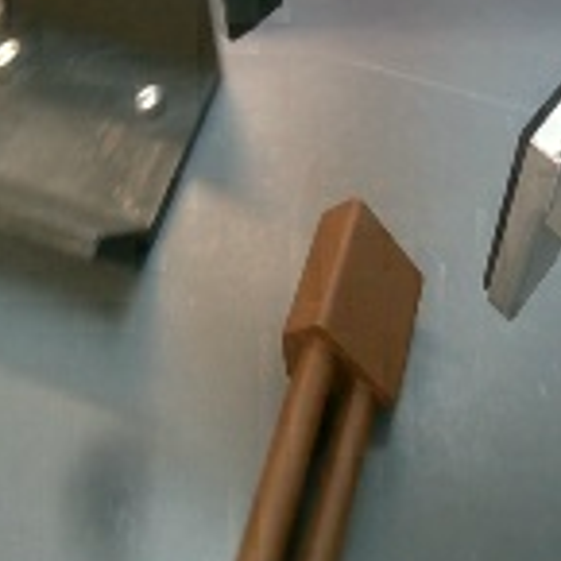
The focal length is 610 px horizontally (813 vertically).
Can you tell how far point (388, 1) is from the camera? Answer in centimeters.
around 30.7 centimeters
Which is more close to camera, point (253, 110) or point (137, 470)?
point (137, 470)
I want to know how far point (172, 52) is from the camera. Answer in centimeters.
around 28.7 centimeters
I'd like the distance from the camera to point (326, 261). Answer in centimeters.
around 20.3 centimeters
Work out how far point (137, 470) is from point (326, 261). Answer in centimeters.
around 8.7 centimeters
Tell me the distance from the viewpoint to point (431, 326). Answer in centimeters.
around 23.2 centimeters
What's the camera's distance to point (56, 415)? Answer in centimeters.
around 23.1 centimeters
